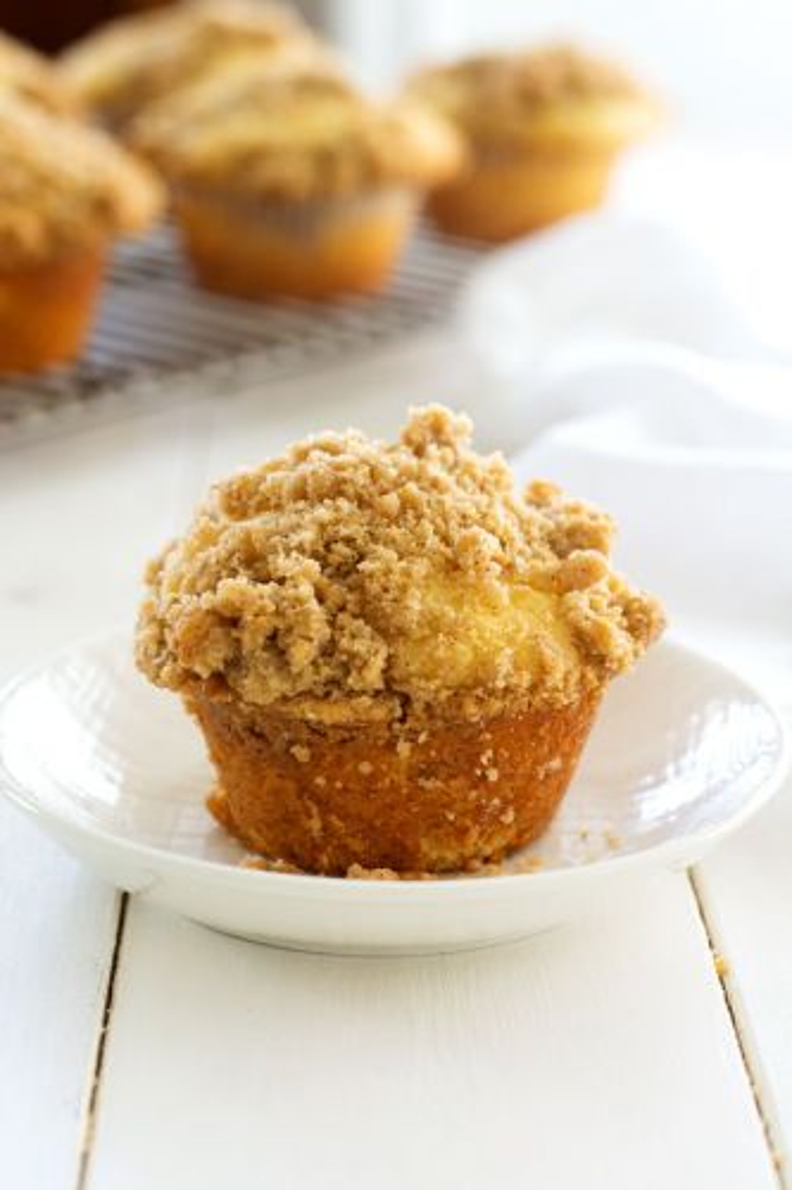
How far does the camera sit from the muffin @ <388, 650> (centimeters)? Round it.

approx. 50 cm

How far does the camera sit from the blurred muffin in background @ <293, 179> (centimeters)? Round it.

approx. 85 cm

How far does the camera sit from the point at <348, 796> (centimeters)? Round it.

approx. 51 cm

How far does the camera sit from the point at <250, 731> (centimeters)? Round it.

approx. 51 cm

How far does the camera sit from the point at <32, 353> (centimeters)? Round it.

approx. 81 cm

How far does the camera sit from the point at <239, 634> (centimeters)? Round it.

approx. 50 cm

